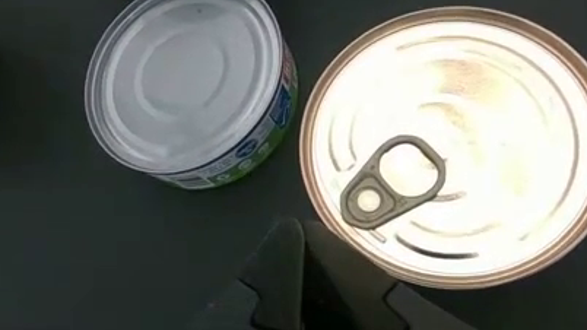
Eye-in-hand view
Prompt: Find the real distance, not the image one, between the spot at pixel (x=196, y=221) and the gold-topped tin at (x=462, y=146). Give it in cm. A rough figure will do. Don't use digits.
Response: Eleven centimetres.

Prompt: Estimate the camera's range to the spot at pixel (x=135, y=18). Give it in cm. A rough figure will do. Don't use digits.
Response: Nineteen centimetres.

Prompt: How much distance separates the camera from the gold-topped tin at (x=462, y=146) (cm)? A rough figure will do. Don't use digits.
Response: Fourteen centimetres.

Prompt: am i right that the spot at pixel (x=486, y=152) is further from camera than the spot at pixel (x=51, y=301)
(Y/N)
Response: N.

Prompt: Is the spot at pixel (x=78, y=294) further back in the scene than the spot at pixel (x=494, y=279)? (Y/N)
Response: Y.

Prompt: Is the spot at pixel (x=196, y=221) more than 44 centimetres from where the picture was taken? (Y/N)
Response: N.

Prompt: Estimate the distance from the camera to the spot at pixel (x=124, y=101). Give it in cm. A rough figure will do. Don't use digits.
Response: Eighteen centimetres.

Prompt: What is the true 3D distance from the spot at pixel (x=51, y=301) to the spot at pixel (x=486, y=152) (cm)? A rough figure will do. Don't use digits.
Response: Nineteen centimetres.

